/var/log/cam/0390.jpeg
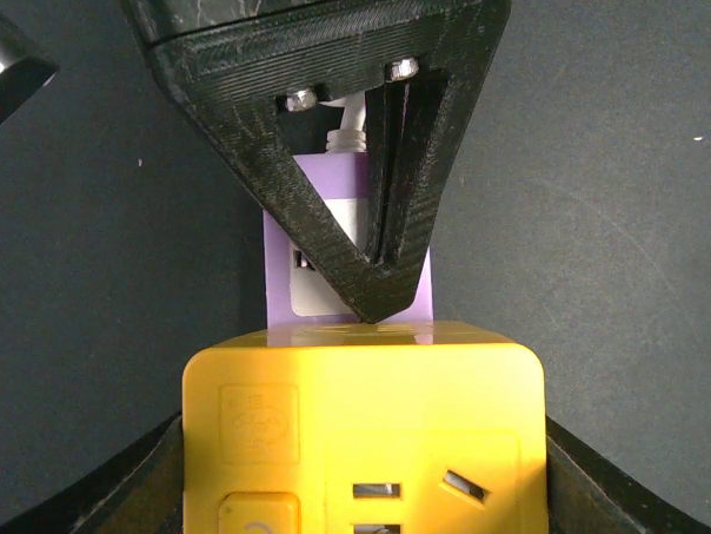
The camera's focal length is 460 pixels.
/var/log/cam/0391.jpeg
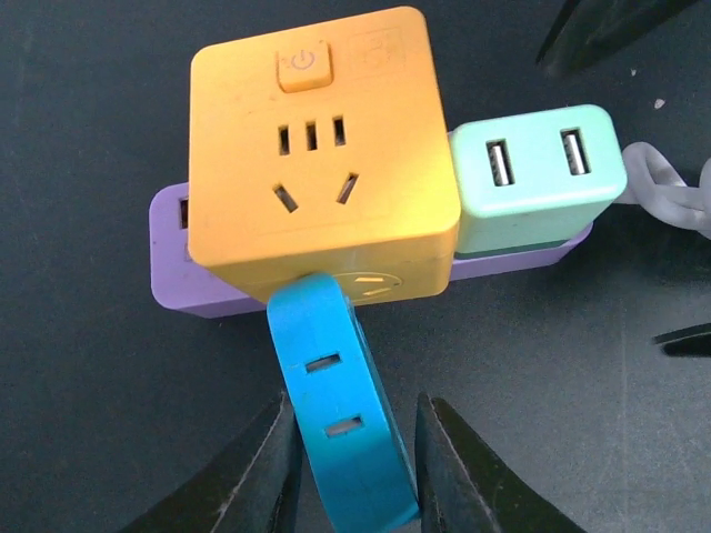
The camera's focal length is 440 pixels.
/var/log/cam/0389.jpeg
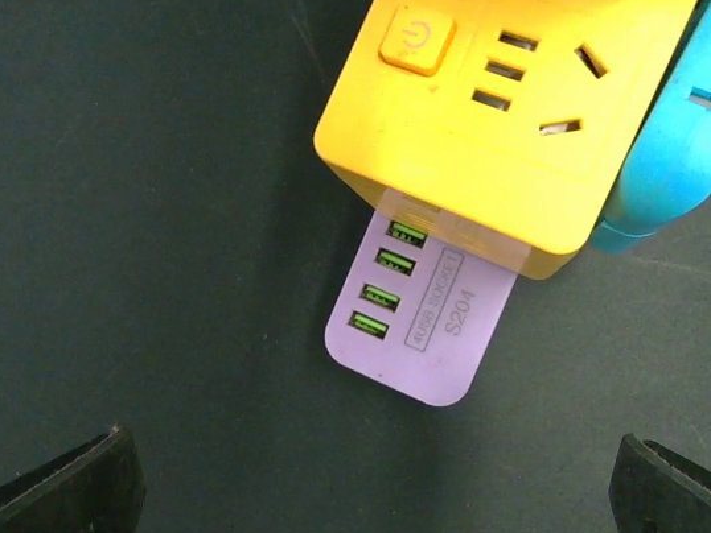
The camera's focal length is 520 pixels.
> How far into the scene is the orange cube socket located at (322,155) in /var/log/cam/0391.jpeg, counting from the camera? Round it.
It's roughly 10 centimeters from the lens.
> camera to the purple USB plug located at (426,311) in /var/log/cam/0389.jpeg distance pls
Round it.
16 centimeters, roughly.
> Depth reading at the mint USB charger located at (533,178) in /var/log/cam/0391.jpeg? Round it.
Somewhere near 10 centimeters.
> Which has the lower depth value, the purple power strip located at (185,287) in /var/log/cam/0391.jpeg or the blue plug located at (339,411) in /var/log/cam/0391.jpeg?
The blue plug is the nearer one.
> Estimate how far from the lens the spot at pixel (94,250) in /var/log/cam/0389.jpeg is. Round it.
It's roughly 22 centimeters from the lens.
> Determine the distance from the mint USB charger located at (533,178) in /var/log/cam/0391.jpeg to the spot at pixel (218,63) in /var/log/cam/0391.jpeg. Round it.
Roughly 8 centimeters in a straight line.
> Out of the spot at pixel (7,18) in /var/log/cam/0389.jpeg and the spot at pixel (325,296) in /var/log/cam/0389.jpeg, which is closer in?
The spot at pixel (325,296) in /var/log/cam/0389.jpeg, by the look of it.
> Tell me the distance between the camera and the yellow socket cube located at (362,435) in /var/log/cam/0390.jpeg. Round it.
Depth: 7 centimeters.
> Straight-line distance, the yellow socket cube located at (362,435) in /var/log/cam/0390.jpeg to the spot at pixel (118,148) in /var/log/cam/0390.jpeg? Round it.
Just about 15 centimeters.
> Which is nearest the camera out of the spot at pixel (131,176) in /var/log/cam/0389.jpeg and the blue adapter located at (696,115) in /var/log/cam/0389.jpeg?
The blue adapter located at (696,115) in /var/log/cam/0389.jpeg is nearer.
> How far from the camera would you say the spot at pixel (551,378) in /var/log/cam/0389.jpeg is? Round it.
About 18 centimeters.
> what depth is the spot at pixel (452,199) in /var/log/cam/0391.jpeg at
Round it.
I'd say 9 centimeters.
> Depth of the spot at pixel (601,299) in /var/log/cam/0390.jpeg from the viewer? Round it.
The spot at pixel (601,299) in /var/log/cam/0390.jpeg sits about 16 centimeters away.
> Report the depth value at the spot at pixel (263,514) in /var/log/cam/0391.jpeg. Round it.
Roughly 8 centimeters from the viewpoint.
